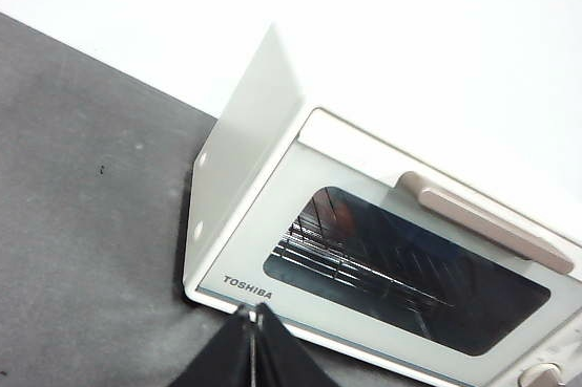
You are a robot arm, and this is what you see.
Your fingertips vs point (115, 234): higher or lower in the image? Lower
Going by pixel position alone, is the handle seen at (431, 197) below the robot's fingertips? No
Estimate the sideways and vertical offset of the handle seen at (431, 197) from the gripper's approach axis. Right by 0.104 m and down by 0.024 m
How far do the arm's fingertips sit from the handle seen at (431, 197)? Around 0.193 m
